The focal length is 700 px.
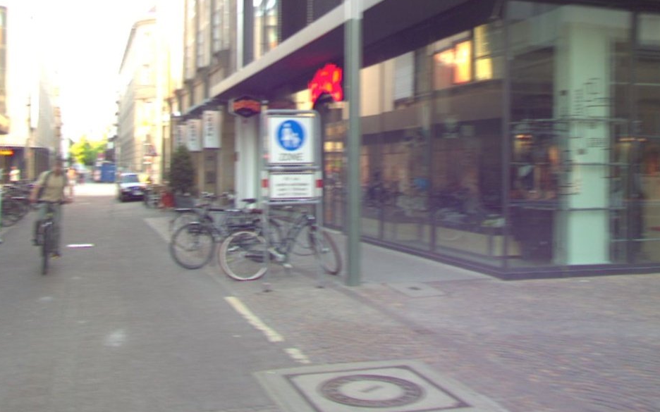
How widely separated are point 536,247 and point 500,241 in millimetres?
750

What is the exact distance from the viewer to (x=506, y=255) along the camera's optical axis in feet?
30.7

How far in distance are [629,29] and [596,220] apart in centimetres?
276

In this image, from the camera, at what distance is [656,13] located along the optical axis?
10417 mm

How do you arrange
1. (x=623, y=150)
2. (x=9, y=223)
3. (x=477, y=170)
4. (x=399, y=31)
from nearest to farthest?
1. (x=623, y=150)
2. (x=399, y=31)
3. (x=477, y=170)
4. (x=9, y=223)

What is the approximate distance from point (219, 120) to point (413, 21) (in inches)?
668

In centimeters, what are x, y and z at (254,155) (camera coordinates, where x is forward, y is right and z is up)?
(2282, -244, 161)

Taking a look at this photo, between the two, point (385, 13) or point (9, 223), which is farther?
point (9, 223)

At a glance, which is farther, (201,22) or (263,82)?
(201,22)

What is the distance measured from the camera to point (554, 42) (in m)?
10.8

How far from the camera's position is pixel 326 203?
8.62m

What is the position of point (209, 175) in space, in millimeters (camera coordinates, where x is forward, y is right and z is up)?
(31553, -5430, 1347)

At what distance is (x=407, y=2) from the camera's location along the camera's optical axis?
10.2 metres

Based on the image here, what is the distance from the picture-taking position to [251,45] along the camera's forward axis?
23.3 m

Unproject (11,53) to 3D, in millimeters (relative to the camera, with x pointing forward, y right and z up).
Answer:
(65268, -30199, 14125)

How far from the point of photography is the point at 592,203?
33.4ft

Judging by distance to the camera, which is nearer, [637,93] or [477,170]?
[637,93]

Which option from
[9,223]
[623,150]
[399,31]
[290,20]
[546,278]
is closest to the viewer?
[546,278]

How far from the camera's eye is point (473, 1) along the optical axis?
9.89 m

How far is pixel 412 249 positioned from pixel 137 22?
73.1 m

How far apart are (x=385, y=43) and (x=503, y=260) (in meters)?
5.12

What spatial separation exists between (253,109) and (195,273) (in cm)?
1165

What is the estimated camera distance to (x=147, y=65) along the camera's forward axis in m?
77.9
